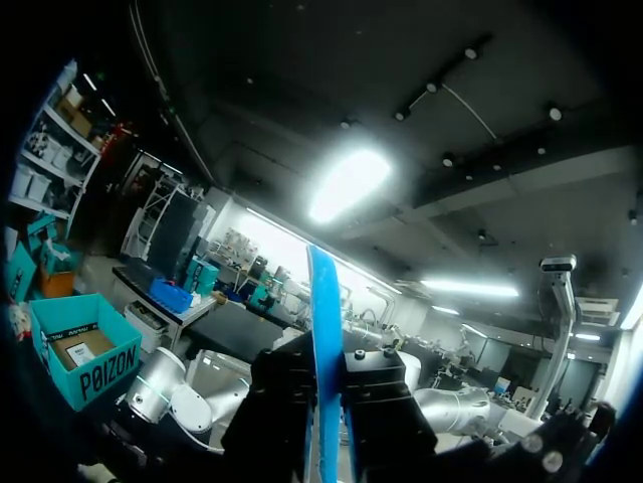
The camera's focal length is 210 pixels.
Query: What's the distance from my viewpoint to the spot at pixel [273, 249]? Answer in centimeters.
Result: roughly 477.4 centimeters
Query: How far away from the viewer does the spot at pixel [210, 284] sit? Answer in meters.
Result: roughly 1.814 meters
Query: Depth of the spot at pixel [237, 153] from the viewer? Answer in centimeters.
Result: roughly 327.4 centimeters
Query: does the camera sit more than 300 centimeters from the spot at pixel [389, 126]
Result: no
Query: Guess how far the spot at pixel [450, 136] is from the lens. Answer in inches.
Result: roughly 53.2 inches
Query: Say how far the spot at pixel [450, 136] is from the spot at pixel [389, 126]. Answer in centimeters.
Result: roughly 55.8 centimeters
